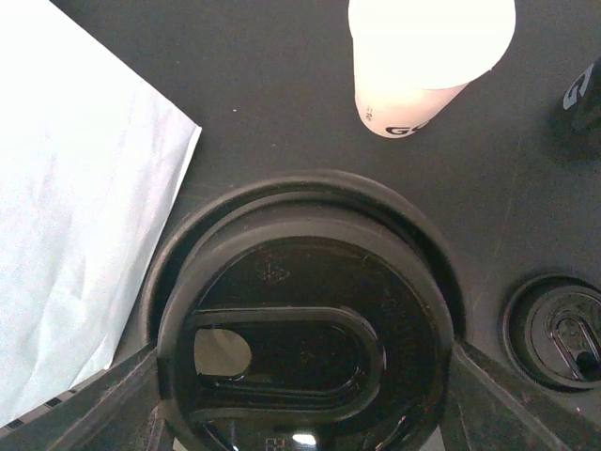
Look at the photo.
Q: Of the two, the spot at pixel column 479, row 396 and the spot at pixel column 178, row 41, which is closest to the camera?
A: spot at pixel column 479, row 396
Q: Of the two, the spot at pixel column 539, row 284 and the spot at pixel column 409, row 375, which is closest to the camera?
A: spot at pixel column 409, row 375
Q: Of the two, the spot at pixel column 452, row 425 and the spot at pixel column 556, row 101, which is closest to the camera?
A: spot at pixel column 452, row 425
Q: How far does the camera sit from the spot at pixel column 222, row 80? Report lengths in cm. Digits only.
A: 32.0
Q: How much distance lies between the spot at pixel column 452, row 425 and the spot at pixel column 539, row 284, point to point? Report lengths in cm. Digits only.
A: 23.3
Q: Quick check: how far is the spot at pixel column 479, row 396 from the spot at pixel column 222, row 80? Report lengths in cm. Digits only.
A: 31.1
